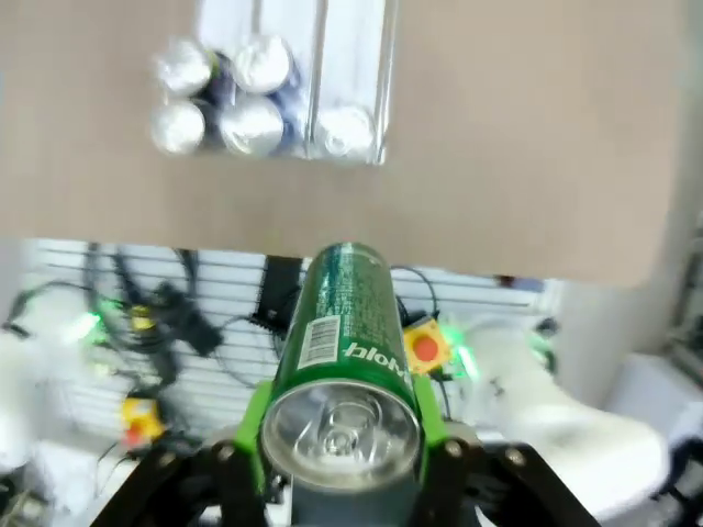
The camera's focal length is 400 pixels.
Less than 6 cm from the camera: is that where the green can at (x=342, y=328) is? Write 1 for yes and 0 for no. 0
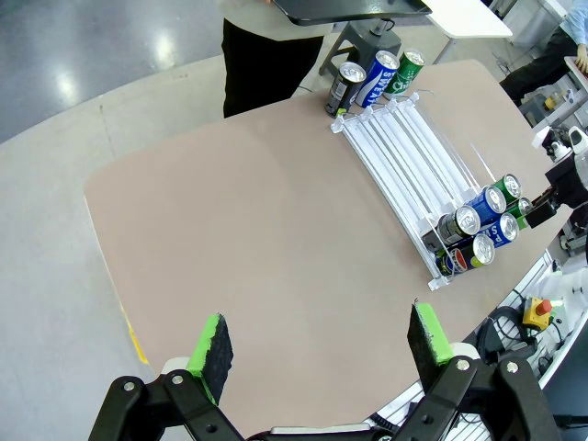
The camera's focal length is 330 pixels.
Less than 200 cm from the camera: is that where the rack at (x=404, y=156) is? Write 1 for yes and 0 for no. 1
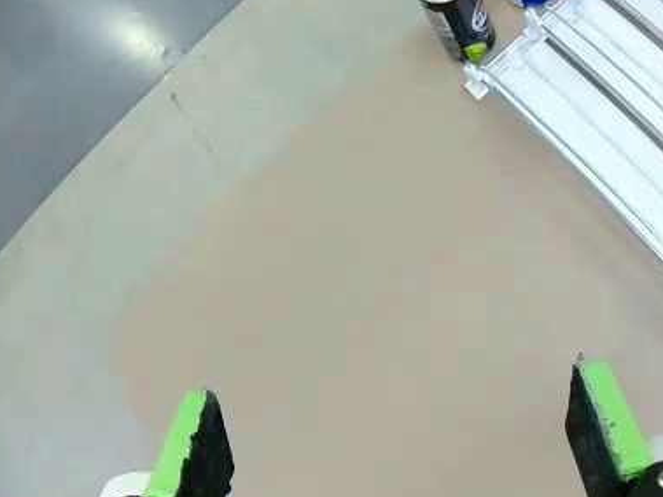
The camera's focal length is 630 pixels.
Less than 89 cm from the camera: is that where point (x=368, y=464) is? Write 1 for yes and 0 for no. 1
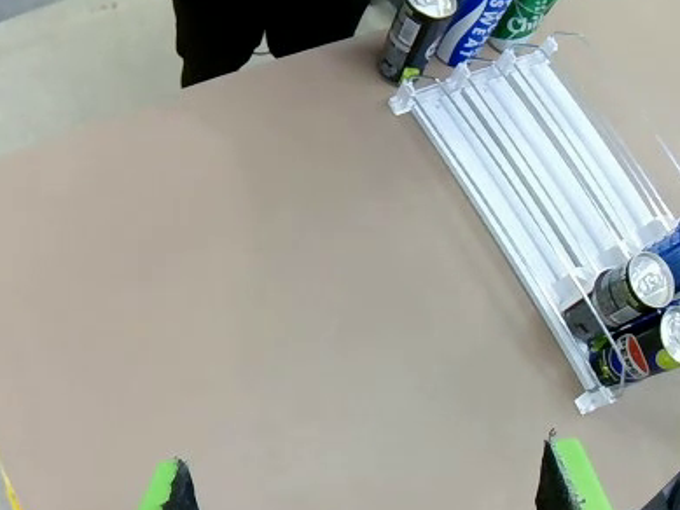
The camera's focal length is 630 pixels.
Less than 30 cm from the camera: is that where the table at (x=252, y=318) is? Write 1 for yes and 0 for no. 0
